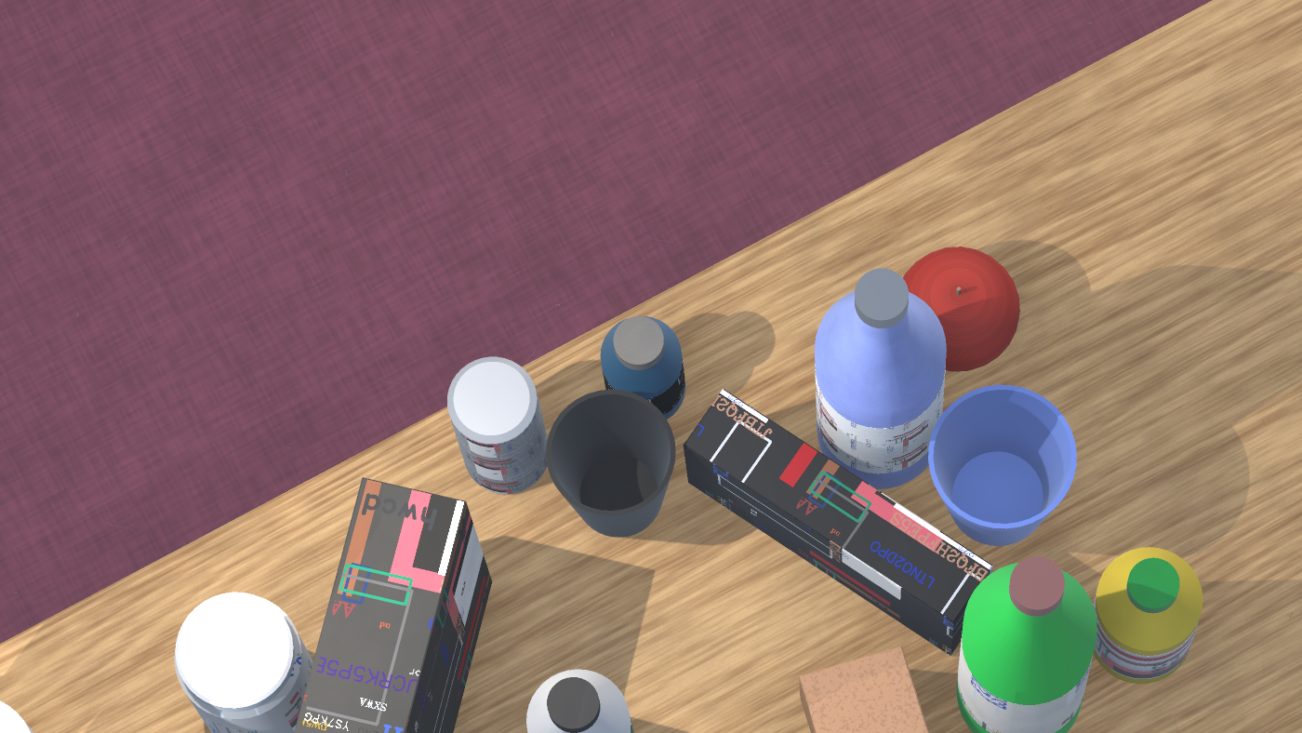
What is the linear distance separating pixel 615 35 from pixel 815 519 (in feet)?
3.235

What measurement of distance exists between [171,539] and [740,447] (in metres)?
0.915

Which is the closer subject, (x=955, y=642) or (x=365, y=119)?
(x=955, y=642)

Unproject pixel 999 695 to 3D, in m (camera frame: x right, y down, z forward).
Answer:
(0.199, 0.188, 2.809)

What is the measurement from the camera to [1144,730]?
116.57 inches

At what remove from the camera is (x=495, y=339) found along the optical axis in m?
3.759

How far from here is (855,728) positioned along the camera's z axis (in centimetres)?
290.0

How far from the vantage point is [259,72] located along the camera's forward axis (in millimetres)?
3823

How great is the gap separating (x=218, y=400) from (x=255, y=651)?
0.923m

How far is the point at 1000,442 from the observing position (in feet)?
9.812

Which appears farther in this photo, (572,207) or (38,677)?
(572,207)

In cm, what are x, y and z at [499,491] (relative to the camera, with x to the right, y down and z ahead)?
(-9.2, 7.6, 300.4)

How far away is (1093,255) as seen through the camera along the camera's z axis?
119.65 inches

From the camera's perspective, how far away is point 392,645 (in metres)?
2.776

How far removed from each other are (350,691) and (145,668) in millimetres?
264

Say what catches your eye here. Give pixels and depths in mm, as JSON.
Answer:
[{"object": "cup", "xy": [612, 459], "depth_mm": 3013}]

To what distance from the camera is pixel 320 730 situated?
276.5 cm

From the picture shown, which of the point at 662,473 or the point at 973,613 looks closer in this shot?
the point at 973,613
